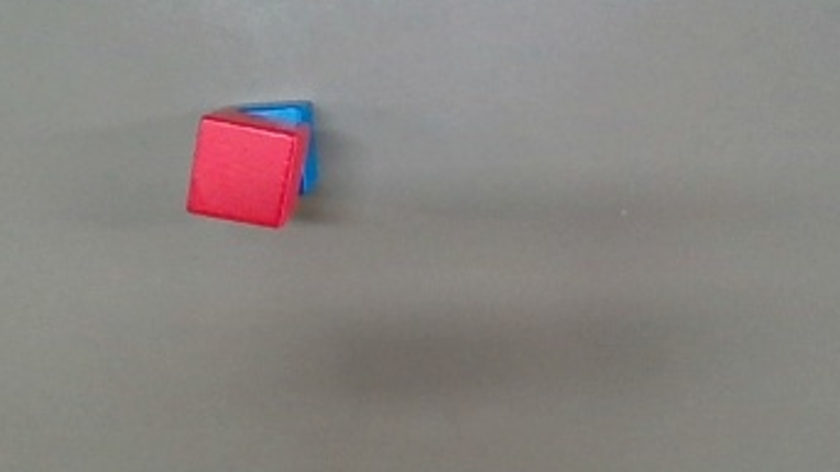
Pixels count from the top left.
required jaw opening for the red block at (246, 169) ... 0.053 m
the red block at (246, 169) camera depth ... 0.461 m
